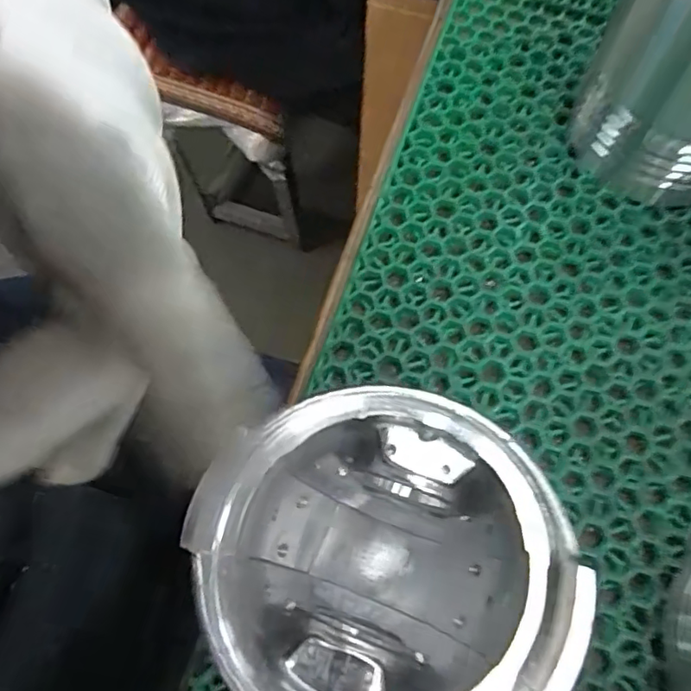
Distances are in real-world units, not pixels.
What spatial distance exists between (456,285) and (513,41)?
15.1 centimetres

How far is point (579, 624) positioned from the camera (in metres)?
0.106

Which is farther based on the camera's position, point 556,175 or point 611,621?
point 556,175

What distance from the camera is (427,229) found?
0.258 m

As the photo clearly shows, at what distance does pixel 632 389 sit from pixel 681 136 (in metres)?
0.105

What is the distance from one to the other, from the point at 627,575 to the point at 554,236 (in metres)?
0.148

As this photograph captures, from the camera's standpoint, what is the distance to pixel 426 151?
273mm

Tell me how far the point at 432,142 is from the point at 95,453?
0.207 metres

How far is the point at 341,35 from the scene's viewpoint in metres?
0.560

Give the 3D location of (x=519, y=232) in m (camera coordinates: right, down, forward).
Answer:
(0.081, -0.052, 0.254)

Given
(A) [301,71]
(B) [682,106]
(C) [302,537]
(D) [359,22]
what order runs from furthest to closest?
(A) [301,71]
(D) [359,22]
(B) [682,106]
(C) [302,537]

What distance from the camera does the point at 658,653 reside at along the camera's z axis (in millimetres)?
183

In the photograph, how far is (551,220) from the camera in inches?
10.05

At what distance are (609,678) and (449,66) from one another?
11.25 inches

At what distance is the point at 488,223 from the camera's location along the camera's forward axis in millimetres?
257

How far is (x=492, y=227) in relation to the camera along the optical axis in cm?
25.6

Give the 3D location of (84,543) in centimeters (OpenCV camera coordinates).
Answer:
(-13.0, 10.0, 28.6)

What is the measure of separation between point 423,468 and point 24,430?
0.092 meters

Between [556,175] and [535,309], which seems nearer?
[535,309]

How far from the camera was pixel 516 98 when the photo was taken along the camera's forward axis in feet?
0.929

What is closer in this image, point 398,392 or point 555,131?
point 398,392

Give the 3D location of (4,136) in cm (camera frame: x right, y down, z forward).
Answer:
(-6.3, -3.9, 11.1)

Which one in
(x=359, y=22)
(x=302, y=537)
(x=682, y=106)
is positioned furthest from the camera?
(x=359, y=22)
